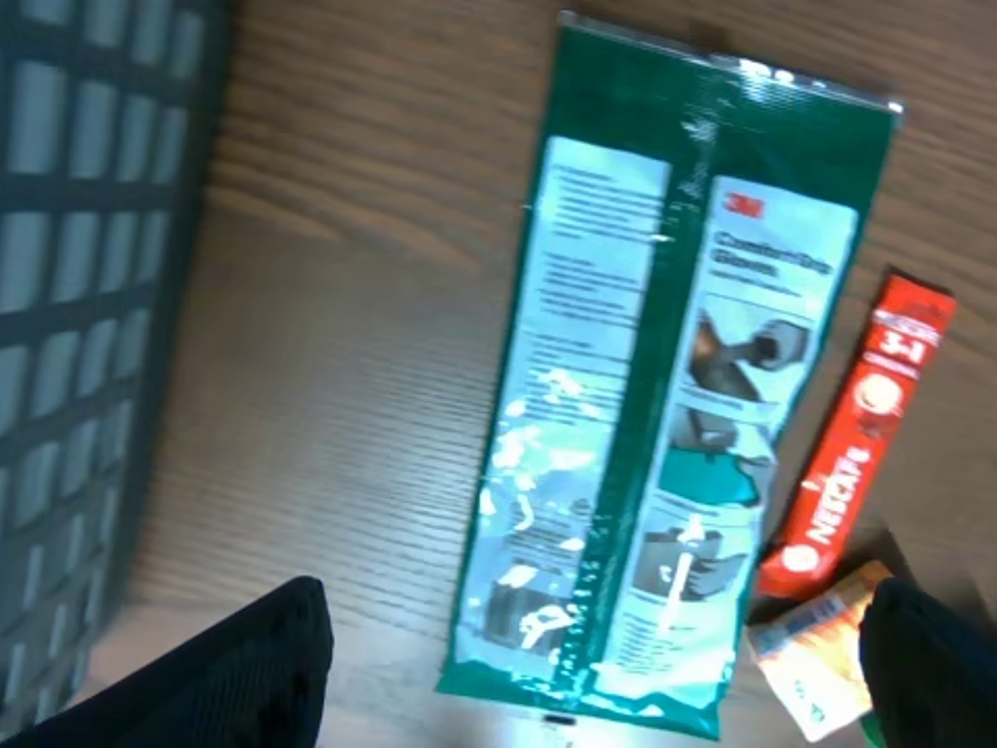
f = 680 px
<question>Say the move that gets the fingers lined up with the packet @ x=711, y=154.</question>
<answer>Right 0.047m, up 0.032m.</answer>
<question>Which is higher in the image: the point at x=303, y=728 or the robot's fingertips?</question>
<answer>The robot's fingertips.</answer>
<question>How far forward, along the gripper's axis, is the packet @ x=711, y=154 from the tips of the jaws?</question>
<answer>Around 0.211m.</answer>
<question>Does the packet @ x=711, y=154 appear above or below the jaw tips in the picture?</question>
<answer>Above.</answer>
